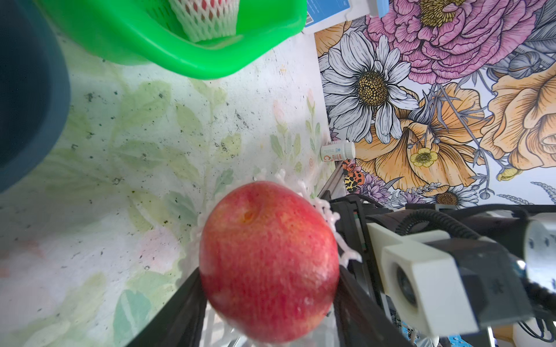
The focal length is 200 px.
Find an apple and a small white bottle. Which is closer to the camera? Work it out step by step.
Apple: at (269, 269), depth ≈ 7.1 cm
Small white bottle: at (338, 151), depth ≈ 50.1 cm
Comparison: 7.1 < 50.1
Closer: apple
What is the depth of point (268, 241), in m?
0.07
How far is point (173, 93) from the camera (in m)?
0.19
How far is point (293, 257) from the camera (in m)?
0.07
